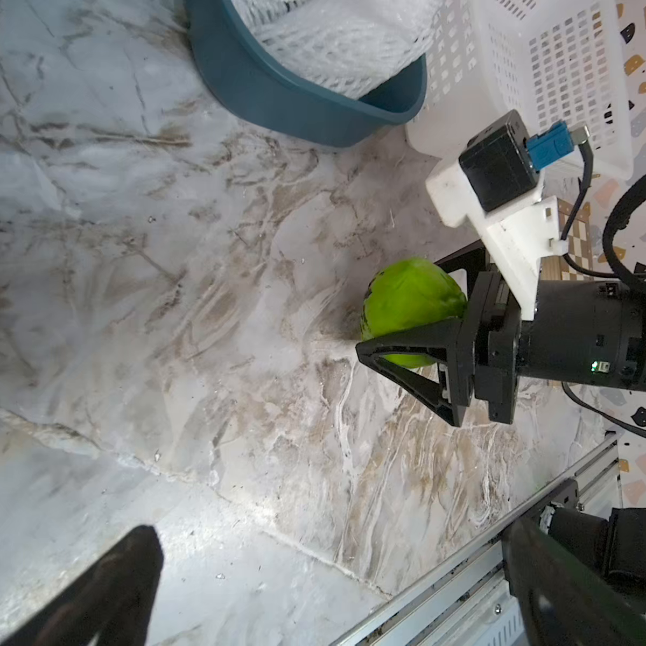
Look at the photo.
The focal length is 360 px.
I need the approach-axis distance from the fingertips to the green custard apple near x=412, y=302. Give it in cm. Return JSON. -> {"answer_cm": 16}
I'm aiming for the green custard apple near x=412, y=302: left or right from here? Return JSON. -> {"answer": "right"}
